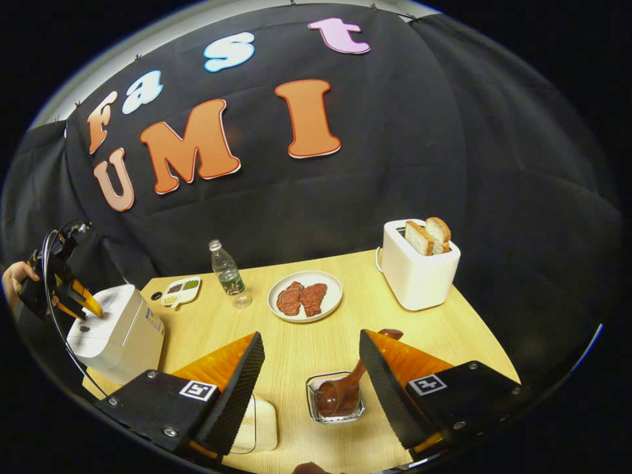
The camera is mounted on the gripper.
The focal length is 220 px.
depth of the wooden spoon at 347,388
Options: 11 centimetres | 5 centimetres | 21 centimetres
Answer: 21 centimetres
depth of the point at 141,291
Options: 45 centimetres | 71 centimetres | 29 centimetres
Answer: 71 centimetres
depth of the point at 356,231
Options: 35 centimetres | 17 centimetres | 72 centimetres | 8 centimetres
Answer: 72 centimetres
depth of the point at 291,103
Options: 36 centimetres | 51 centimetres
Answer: 51 centimetres
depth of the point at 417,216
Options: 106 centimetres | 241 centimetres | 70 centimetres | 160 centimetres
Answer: 70 centimetres
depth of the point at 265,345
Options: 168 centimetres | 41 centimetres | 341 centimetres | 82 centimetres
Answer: 41 centimetres
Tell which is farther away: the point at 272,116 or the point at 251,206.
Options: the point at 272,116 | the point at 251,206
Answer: the point at 251,206
